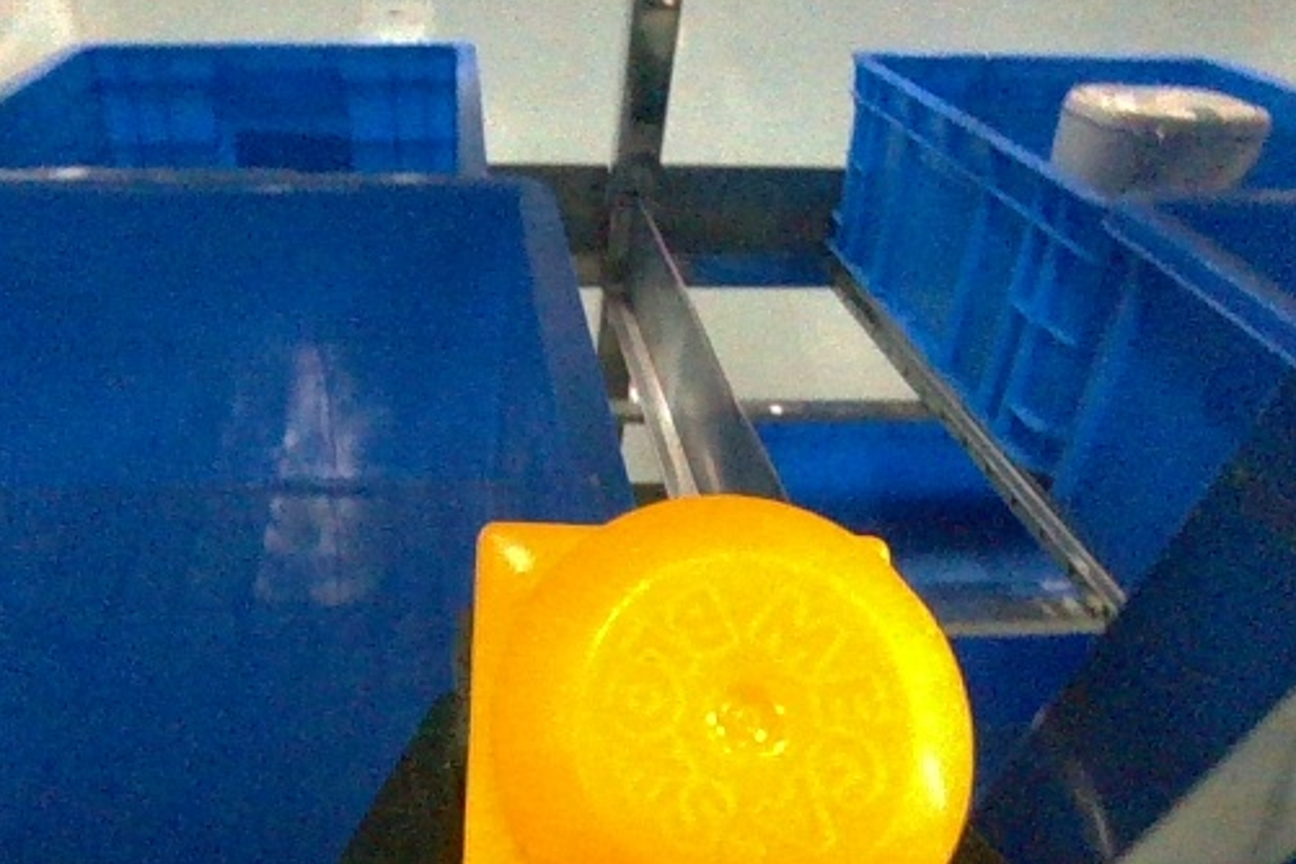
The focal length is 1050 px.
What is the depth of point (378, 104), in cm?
87.7
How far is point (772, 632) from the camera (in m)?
0.067
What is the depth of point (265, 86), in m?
0.868
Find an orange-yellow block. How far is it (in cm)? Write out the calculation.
Pixel: (723, 751)
Edges: (468, 790), (969, 813)
Span in the image = sqrt((969 - 468)**2 + (813 - 790)**2) = 502 px
Physical span ~ 3.2 cm
Depth = focal length * physical span / span in the image = 1050 * 3.2 / 502 = 6.7 cm
